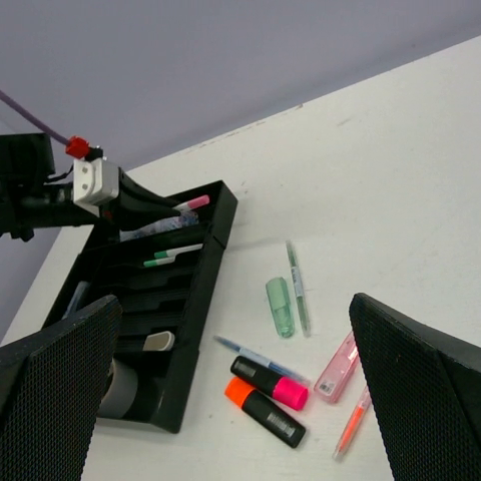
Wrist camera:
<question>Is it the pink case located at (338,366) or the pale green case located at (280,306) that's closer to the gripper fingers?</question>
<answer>pink case</answer>
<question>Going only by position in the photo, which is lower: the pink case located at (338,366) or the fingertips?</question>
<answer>the pink case located at (338,366)</answer>
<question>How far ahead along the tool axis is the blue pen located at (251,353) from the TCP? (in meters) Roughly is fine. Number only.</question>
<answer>0.13</answer>
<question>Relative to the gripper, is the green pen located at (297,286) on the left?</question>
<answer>no</answer>
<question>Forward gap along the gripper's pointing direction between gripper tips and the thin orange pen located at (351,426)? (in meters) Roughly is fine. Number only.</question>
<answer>0.03</answer>
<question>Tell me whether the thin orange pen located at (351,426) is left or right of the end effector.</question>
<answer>right</answer>
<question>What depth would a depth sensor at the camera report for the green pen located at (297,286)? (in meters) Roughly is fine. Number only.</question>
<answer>0.51</answer>
